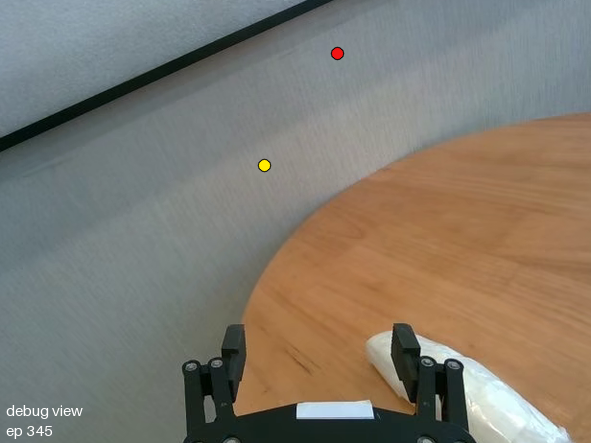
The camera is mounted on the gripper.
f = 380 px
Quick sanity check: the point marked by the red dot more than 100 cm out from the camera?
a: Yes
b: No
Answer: b: No
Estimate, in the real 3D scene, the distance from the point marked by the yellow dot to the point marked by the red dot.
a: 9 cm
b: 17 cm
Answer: b: 17 cm
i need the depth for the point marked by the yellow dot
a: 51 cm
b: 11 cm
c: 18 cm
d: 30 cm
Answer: a: 51 cm
